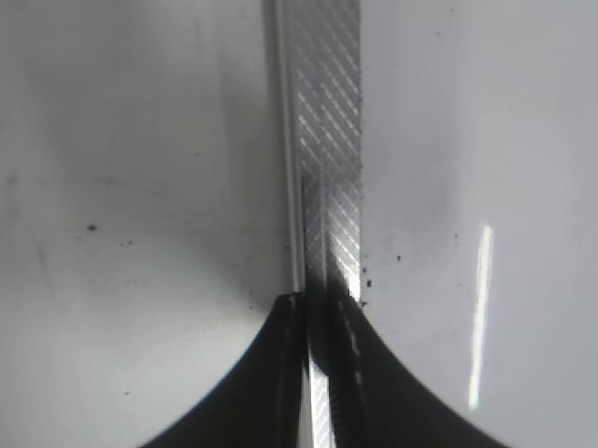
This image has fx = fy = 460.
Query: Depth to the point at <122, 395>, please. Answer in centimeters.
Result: 11.7 centimetres.
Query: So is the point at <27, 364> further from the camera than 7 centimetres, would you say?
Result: Yes.
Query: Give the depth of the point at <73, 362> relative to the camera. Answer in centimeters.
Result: 11.2 centimetres.
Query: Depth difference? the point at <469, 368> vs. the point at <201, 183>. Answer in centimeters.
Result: 3.3 centimetres.
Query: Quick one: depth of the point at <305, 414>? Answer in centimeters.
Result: 12.5 centimetres.
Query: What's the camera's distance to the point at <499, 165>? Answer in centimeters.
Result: 12.0 centimetres.
